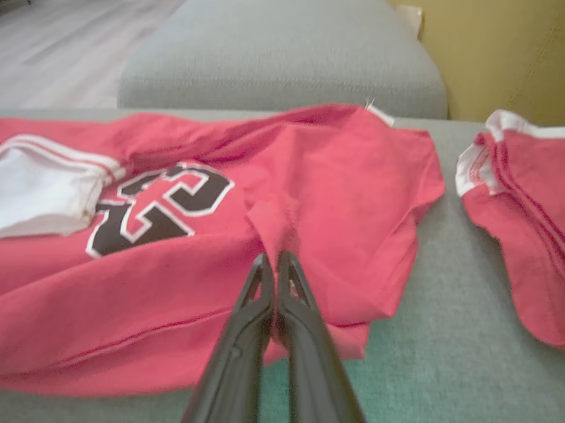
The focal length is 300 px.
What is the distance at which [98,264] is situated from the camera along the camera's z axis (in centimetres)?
12.0

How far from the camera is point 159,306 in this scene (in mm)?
125

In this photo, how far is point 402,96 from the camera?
1.577 feet

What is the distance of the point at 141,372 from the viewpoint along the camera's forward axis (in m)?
0.115

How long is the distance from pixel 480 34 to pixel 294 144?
1.475 ft

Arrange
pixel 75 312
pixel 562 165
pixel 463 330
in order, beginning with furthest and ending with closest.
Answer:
pixel 562 165 > pixel 463 330 > pixel 75 312

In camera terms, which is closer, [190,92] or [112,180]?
[112,180]

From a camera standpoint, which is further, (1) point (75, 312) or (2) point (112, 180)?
(2) point (112, 180)

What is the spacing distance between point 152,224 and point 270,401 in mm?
102

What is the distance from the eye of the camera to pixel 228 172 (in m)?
0.208

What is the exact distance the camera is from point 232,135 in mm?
222

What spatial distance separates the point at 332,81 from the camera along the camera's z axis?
474 mm

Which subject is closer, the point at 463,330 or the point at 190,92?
the point at 463,330

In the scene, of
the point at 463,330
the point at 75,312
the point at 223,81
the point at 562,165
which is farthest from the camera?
the point at 223,81

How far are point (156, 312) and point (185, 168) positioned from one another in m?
0.099

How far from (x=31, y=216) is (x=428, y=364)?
20.8 centimetres

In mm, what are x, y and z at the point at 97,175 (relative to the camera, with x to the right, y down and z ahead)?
(-112, -22, 180)

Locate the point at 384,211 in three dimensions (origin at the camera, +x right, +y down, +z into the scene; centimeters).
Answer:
(6.2, 0.0, 18.7)

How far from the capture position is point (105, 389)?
0.365ft

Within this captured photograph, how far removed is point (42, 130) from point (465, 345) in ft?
0.970

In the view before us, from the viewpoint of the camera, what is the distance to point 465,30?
0.515 meters

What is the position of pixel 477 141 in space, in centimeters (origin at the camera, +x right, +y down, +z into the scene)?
(12.9, -4.6, 20.5)

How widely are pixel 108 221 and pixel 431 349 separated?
0.174m
